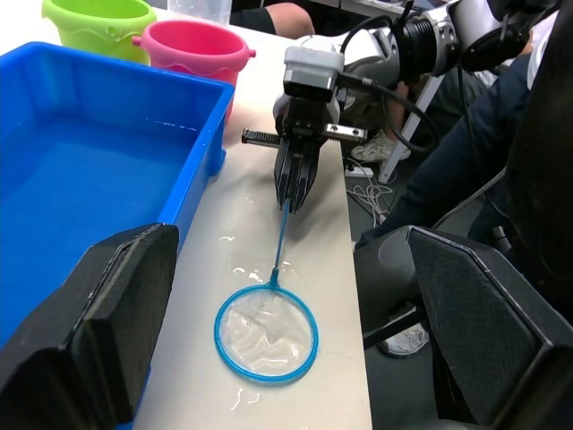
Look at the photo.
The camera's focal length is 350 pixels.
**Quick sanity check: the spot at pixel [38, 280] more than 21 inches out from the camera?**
No

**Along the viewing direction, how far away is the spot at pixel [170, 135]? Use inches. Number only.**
14.1

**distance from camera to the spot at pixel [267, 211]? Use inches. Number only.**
13.0

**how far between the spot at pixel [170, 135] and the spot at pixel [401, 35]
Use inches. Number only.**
9.8

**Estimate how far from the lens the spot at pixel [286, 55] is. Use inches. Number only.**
11.3

